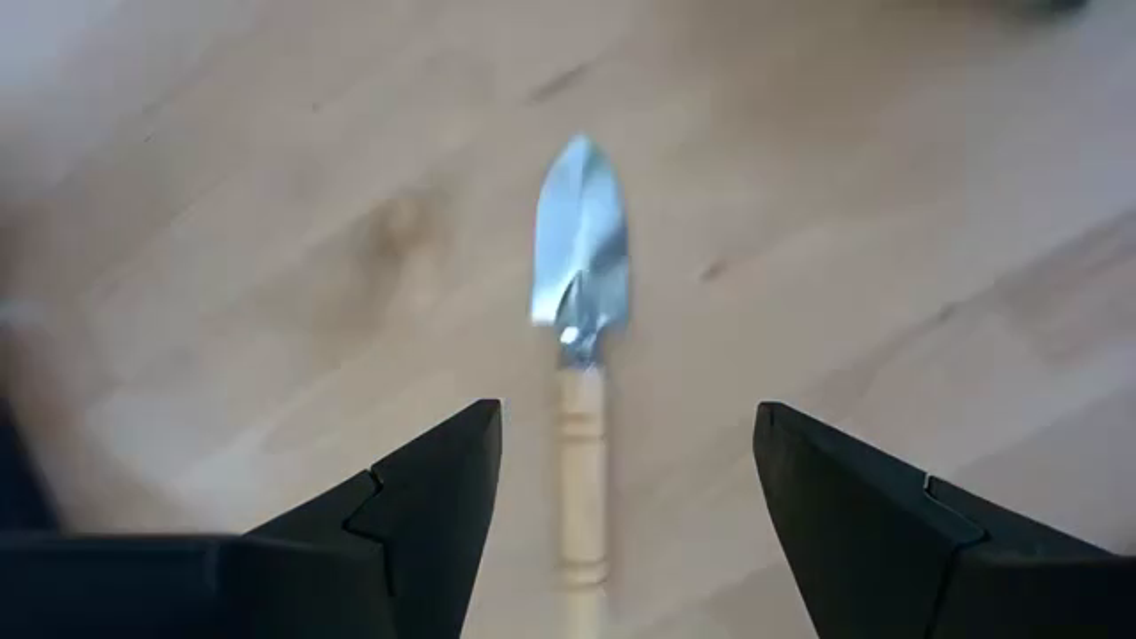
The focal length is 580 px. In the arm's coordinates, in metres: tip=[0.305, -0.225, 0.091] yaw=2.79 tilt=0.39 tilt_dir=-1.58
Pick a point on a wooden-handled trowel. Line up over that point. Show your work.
Wooden-handled trowel: at (577, 357)
Where the gripper would land: (640, 383)
Gap right in the picture ≈ -0.021 m
Gap up in the picture ≈ 0.009 m
Picture right, in the arm's axes = (cos(yaw), sin(yaw)) = (cos(2.79), sin(2.79)) = (-0.939, 0.344)
Picture up, in the arm's axes = (-sin(yaw), cos(yaw)) = (-0.344, -0.939)
Move = gap right · picture right + gap up · picture up = -0.021 · (-0.939, 0.344) + 0.009 · (-0.344, -0.939) = (0.017, -0.016) m
New position = tip + move = (0.305, -0.225) + (0.017, -0.016) = (0.322, -0.241) m
Length of the move = √(0.017² + (-0.016)²) = 0.023 m
Lined up already (within 0.02 m)? 0.023 ≥ 0.02, so no
